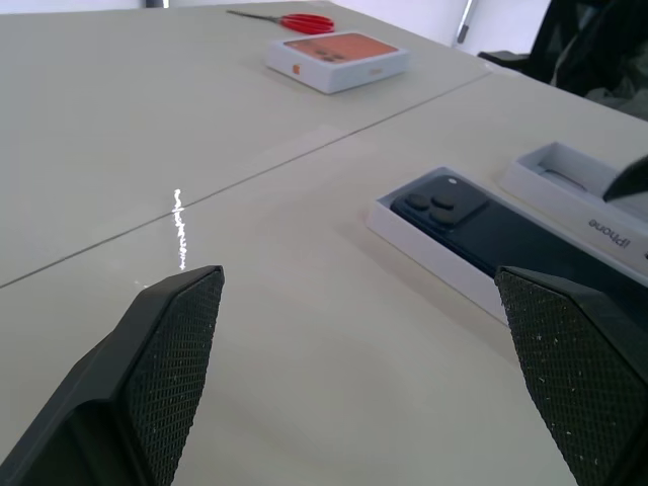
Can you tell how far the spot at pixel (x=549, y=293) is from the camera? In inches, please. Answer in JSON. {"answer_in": 3.1}
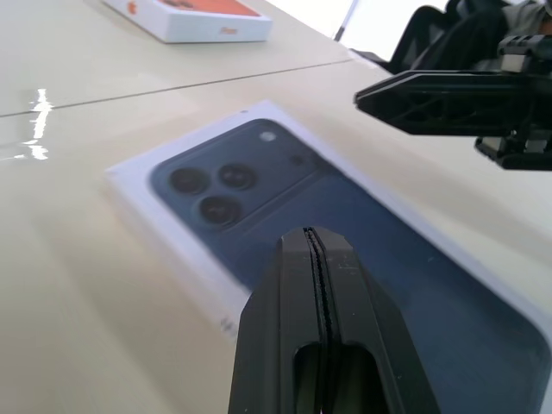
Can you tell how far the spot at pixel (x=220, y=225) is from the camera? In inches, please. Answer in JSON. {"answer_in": 5.8}
